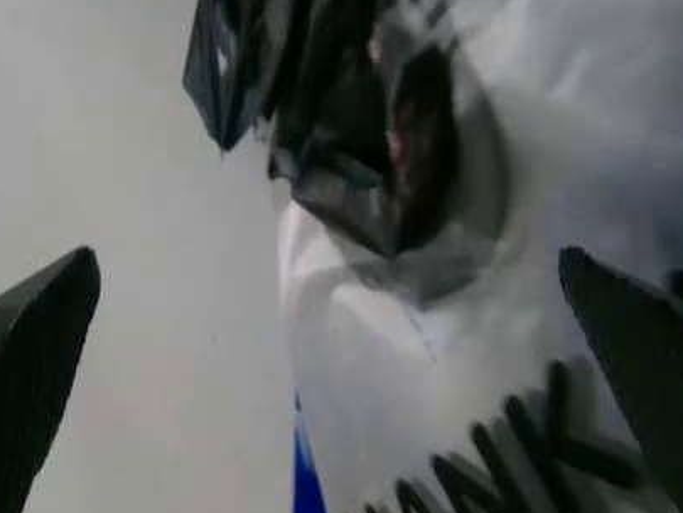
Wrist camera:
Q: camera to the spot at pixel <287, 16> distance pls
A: 164 millimeters
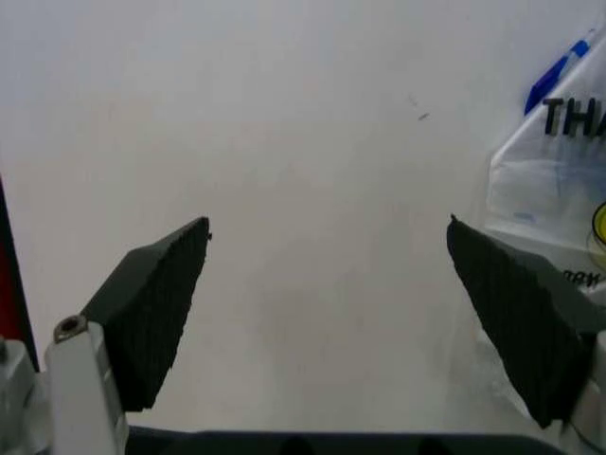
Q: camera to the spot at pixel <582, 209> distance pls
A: 329 millimeters
